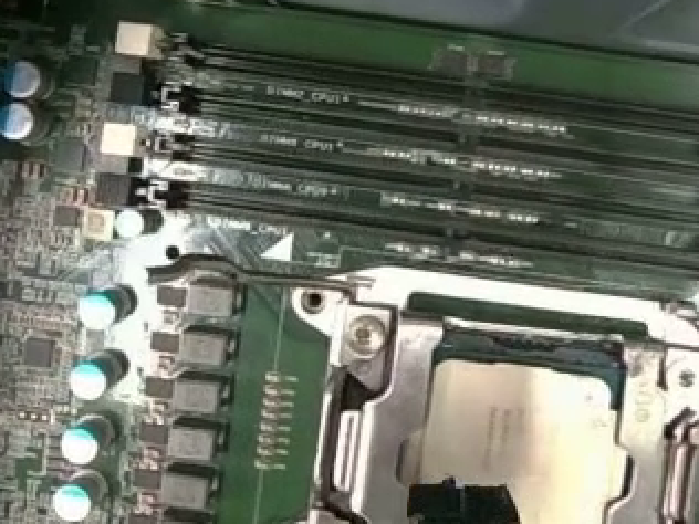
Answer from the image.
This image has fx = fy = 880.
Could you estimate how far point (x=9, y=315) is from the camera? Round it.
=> 0.20 metres.
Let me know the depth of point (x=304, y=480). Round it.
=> 0.20 metres.
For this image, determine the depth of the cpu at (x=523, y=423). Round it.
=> 0.19 metres.
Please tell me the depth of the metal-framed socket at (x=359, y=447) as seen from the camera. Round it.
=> 0.20 metres.
